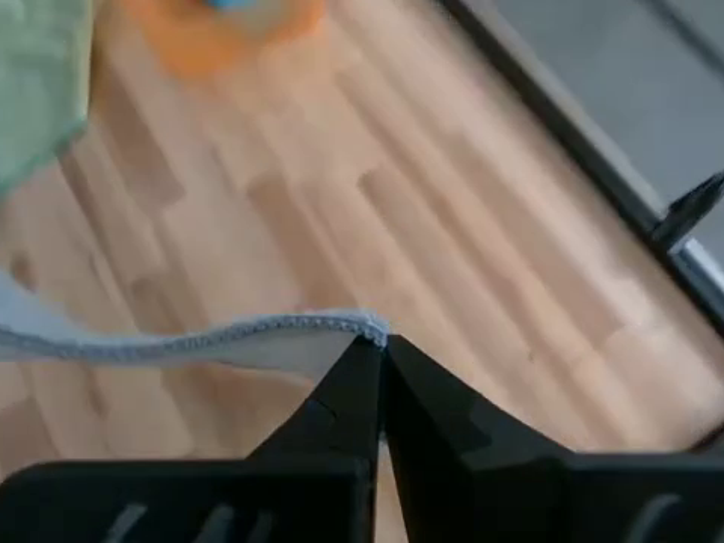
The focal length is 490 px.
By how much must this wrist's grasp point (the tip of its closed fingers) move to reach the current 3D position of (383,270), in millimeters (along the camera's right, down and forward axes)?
(13, -19, 311)

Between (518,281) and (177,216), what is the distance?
0.301 meters

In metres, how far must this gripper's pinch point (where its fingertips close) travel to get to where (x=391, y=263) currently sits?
0.316

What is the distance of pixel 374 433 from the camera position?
65 millimetres

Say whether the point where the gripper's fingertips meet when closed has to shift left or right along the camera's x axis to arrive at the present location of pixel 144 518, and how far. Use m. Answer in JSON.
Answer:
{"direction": "left", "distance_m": 0.021}

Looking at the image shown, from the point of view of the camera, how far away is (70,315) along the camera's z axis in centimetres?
38.6

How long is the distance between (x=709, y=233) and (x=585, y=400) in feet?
0.650

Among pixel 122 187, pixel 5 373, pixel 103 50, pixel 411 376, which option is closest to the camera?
pixel 411 376

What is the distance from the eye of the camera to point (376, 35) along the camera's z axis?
1.634ft

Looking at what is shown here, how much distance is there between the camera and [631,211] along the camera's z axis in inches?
17.52

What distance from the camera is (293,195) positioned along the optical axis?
0.436 metres

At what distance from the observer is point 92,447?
0.357 m

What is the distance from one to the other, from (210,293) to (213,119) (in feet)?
0.556

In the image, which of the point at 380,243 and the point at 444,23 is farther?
the point at 444,23

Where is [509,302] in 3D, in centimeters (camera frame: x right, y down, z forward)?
(12.4, 2.6, 42.1)

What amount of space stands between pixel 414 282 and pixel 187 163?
23.0cm

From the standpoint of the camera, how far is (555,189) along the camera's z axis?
1.505ft

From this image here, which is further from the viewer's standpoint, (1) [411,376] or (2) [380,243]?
(2) [380,243]

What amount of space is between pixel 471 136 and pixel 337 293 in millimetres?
201

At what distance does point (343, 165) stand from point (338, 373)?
383mm

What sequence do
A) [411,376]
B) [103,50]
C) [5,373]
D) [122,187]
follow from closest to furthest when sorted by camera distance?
[411,376] → [5,373] → [122,187] → [103,50]

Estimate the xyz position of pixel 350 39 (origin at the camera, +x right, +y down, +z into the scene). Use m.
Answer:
(-0.012, -0.234, 0.494)

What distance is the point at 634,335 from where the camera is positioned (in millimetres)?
420

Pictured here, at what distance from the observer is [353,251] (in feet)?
1.391

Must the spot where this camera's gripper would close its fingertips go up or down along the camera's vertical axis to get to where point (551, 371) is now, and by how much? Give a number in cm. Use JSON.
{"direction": "down", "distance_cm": 6.3}

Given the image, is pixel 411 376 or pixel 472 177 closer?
pixel 411 376

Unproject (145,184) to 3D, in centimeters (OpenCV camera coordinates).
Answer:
(-19.3, -7.7, 42.8)
